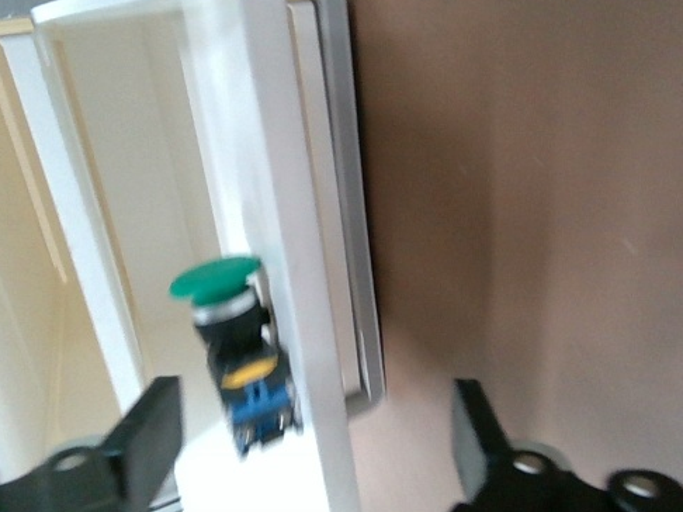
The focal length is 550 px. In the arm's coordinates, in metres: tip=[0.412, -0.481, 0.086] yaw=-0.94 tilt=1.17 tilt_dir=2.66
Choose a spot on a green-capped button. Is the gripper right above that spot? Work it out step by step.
Green-capped button: pixel (238, 352)
Spot straight below the gripper: (553, 322)
Offset right in the picture: about -0.065 m
Offset up in the picture: about -0.026 m
Picture right, in the arm's axes = (cos(yaw), sin(yaw)) = (cos(-0.94), sin(-0.94)) = (0.590, -0.808)
Picture up, in the arm's axes = (-sin(yaw), cos(yaw)) = (0.808, 0.590)
Move = offset right * picture right + offset up * picture up = -0.065 * (0.590, -0.808) + (-0.026) * (0.808, 0.590) = (-0.059, 0.037) m
Goal = tip + move = (0.412, -0.481) + (-0.059, 0.037) = (0.353, -0.444) m
Length of the move = sqrt((-0.059)^2 + 0.037^2) = 0.070 m
Lined up (within 0.02 m)? 0.070 >= 0.02, so no
